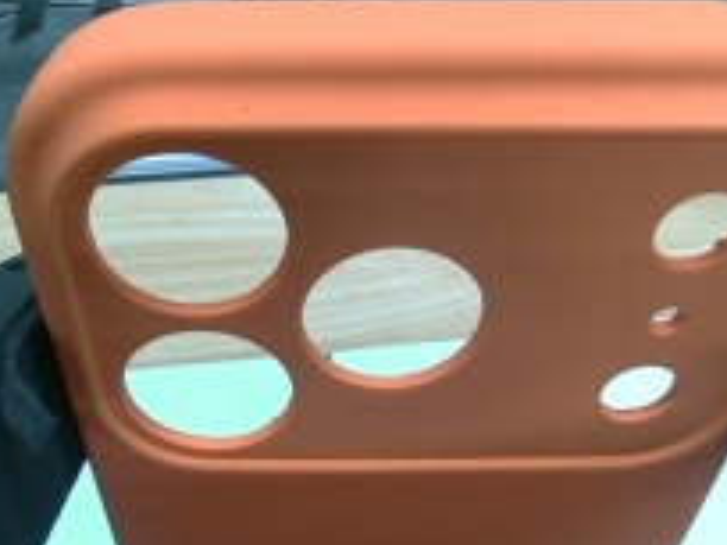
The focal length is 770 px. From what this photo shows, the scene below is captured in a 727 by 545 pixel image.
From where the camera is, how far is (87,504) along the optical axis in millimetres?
235

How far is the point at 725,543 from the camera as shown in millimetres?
244

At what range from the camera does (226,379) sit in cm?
25.9

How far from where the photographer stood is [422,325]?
30.0 centimetres

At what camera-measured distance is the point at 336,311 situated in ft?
0.983

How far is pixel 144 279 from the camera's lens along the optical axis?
0.982ft

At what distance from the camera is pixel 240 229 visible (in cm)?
32.0

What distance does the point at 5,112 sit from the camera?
1269 mm
